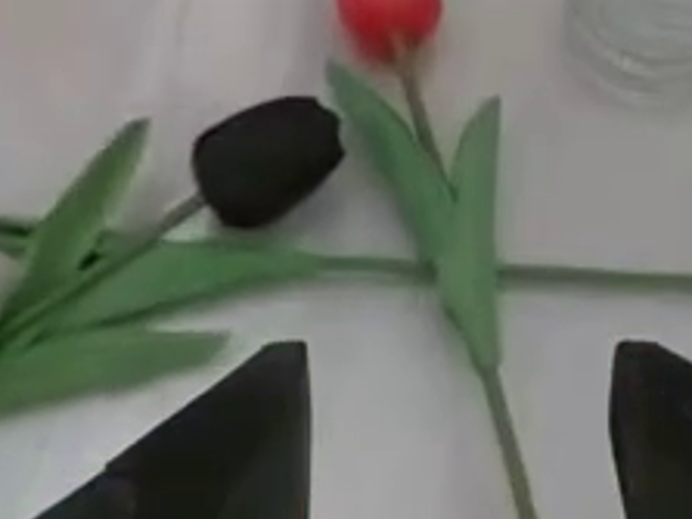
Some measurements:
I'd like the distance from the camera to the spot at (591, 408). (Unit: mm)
282 mm.
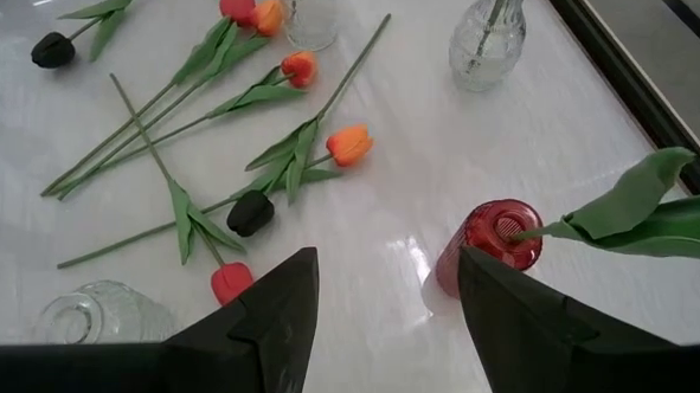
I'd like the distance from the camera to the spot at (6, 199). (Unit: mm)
402 mm.
